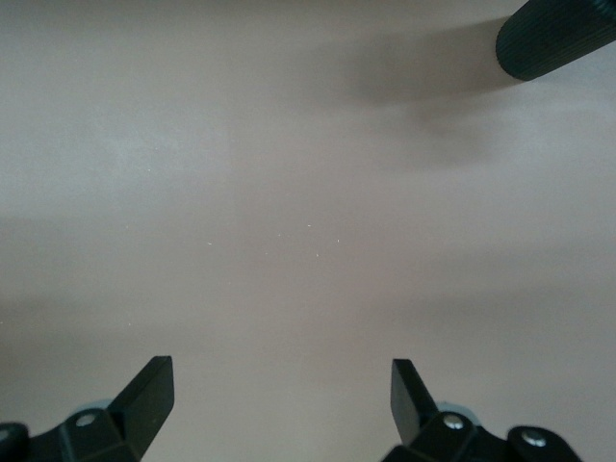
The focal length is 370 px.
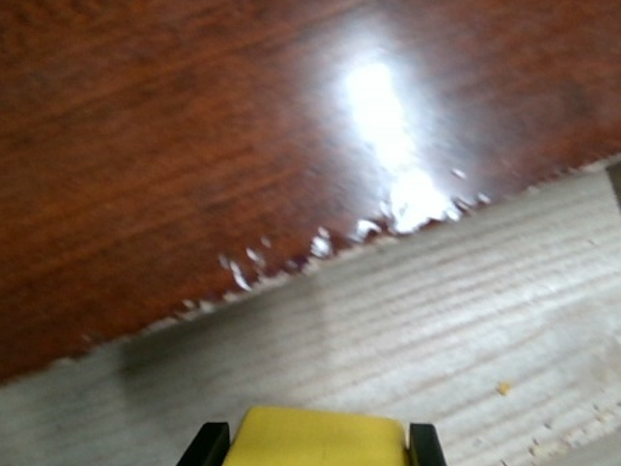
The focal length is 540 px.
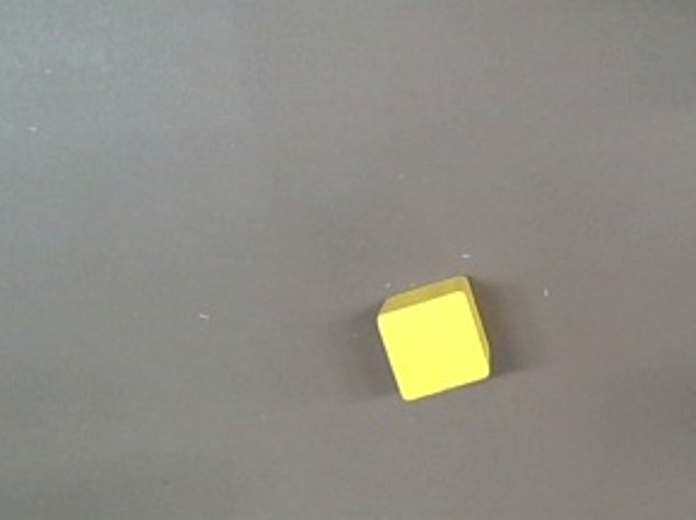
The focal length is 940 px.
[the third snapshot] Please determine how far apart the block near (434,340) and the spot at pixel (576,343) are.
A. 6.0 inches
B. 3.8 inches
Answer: B.
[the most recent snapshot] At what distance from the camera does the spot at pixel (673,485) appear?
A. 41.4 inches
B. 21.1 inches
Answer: B.
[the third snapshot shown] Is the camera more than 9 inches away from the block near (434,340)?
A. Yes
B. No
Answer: A.
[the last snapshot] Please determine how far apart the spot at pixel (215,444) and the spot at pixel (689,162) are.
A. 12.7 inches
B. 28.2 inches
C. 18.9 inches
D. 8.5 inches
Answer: A.
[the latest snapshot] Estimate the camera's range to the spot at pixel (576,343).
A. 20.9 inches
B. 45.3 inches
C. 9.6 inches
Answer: A.
